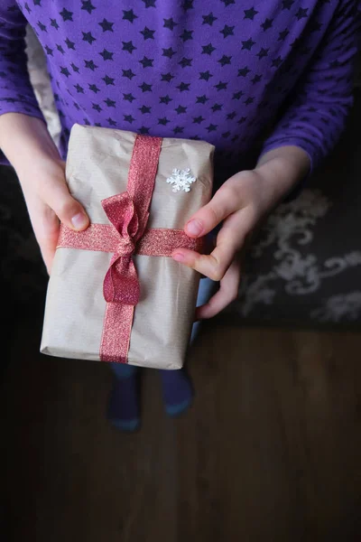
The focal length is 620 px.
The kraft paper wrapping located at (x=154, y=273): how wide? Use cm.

Approximately 11.5 cm.

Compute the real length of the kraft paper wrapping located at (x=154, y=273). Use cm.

Approximately 18.2 cm.

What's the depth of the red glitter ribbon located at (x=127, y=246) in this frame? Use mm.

Approximately 482 mm.

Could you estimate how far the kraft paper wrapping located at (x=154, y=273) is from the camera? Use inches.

Approximately 19.5 in.

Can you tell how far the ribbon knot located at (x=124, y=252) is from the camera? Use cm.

Approximately 48.2 cm.

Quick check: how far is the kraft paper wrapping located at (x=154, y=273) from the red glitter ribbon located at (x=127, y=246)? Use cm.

Approximately 3.2 cm.

